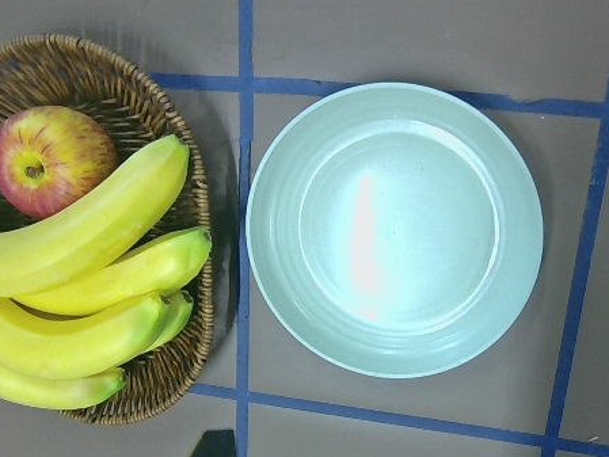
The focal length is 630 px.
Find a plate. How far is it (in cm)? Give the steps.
Pixel: (395, 228)
Edges: (247, 230), (543, 230)
Size in the image = 543 - 247 = 296 px
Actual size: about 19.5 cm
Distance from the camera = focal length * actual size / size in the image = 630 * 19.5 / 296 = 41.5 cm
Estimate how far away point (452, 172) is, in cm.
41.3
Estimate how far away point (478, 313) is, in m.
0.43
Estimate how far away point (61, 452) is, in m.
0.55
